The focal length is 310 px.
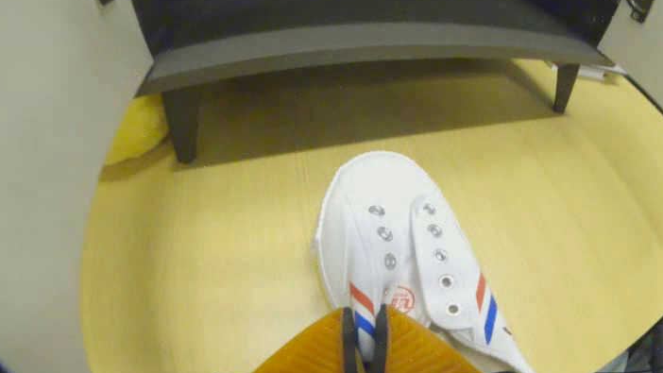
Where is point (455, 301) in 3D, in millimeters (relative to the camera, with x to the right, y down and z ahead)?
(64, 71, 140)

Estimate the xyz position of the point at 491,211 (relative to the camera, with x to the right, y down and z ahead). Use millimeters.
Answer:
(128, 25, 217)

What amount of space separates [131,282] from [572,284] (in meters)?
0.350

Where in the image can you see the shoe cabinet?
[356, 22]

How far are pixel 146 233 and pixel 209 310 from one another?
88 mm

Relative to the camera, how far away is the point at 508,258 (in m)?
0.193

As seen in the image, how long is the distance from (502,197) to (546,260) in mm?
73

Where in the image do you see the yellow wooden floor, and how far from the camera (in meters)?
(204,273), 0.197 meters

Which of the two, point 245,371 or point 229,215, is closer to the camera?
point 245,371

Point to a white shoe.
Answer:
[401, 249]

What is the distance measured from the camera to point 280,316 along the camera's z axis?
0.584 ft

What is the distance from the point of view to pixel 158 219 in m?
0.218

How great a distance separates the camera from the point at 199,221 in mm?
221

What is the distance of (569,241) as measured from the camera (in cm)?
19.8

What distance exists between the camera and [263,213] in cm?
22.5

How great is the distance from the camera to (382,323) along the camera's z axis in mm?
113

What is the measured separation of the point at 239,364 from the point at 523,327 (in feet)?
0.643

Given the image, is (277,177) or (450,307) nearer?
(450,307)

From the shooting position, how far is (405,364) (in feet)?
0.273
